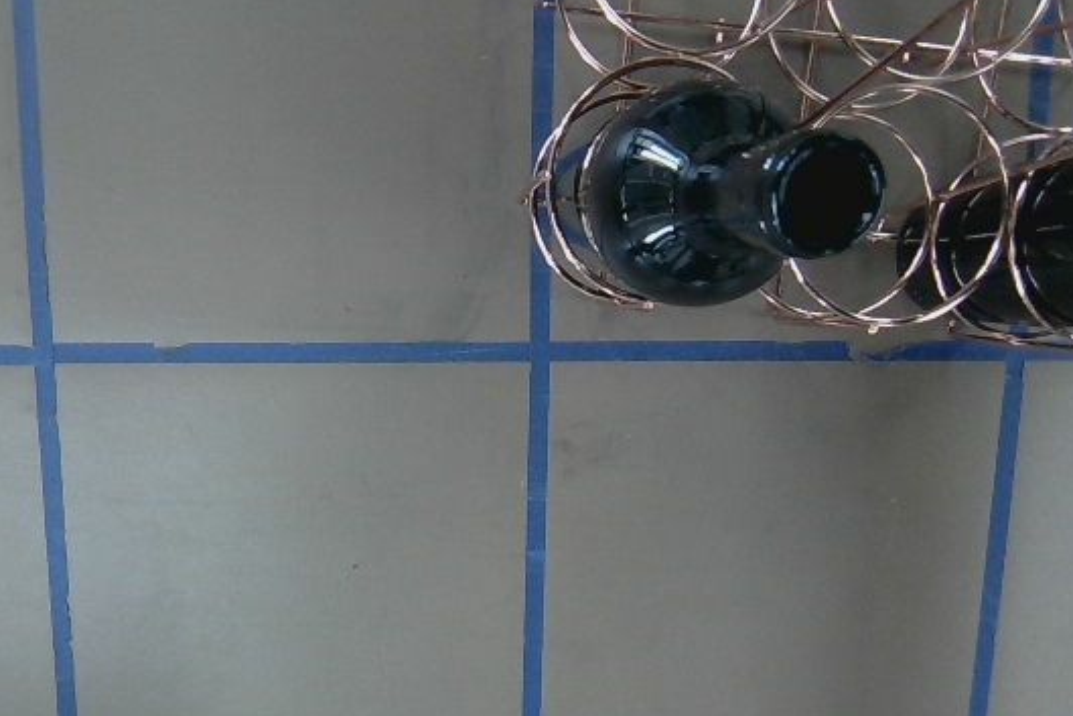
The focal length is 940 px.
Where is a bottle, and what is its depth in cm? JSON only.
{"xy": [704, 191], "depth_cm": 25.8}
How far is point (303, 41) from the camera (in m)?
0.436
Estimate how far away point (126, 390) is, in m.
0.464
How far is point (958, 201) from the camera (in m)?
0.399
